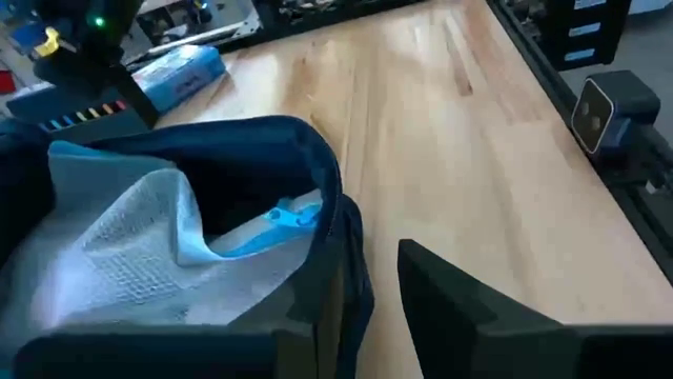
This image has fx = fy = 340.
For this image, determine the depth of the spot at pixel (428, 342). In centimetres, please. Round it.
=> 8 cm
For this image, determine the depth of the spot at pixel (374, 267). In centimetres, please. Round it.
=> 24 cm
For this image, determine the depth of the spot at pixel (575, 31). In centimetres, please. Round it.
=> 60 cm
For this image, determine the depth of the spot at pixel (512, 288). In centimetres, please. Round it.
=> 21 cm
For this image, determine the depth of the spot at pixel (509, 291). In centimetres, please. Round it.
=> 21 cm
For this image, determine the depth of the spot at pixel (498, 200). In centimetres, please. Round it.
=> 26 cm
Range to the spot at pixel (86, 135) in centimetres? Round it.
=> 52 cm
